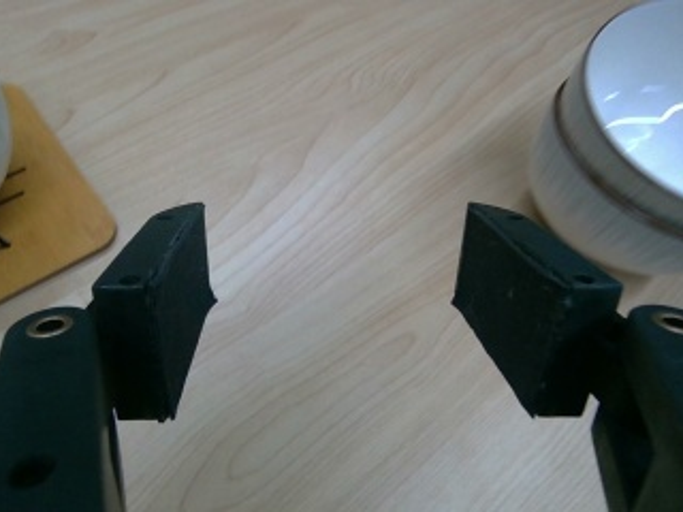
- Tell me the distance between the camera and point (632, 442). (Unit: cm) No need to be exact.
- The depth is 7cm.
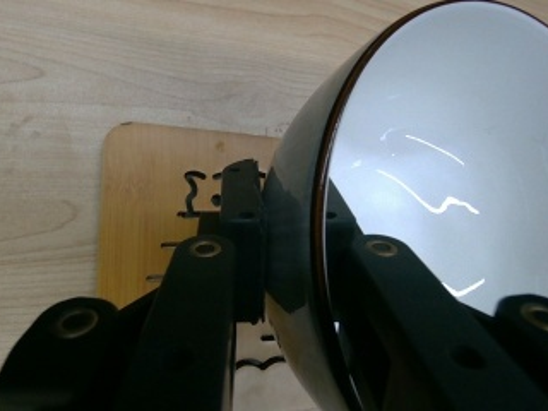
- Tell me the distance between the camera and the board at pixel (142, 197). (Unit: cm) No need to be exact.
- The depth is 17cm.
